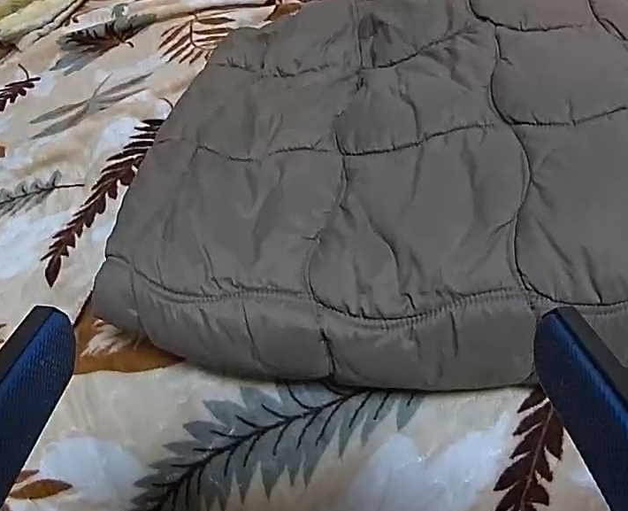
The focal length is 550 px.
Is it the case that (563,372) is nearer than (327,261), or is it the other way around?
(563,372)

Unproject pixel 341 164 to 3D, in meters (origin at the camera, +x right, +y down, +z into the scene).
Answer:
(0.015, -0.049, 0.294)

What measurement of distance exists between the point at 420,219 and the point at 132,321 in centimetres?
15.9

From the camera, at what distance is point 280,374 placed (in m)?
0.276

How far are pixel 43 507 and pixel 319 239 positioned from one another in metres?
0.225

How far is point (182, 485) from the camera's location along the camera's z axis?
0.900ft

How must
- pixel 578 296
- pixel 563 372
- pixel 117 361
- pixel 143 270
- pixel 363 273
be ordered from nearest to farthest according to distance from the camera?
1. pixel 563 372
2. pixel 578 296
3. pixel 363 273
4. pixel 143 270
5. pixel 117 361

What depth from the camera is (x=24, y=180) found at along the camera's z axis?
1.654 ft

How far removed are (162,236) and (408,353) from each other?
142 millimetres

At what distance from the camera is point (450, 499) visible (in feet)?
0.804

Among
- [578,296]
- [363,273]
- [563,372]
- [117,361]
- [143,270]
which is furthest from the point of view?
[117,361]

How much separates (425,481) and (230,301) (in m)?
0.132

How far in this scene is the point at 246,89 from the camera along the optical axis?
0.366 meters

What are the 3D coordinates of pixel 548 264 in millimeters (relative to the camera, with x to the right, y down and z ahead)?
(104, 7, 226)

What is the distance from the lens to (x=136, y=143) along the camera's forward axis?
487 millimetres

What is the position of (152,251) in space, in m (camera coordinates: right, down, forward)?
(-0.086, 0.000, 0.282)

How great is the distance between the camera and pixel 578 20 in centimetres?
31.8

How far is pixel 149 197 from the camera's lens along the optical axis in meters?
0.308

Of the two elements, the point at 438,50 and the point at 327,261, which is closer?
the point at 327,261

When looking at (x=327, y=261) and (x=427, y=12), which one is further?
(x=427, y=12)

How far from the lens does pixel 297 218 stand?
27.9cm

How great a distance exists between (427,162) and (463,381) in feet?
0.369

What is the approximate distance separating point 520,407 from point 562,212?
10.5cm
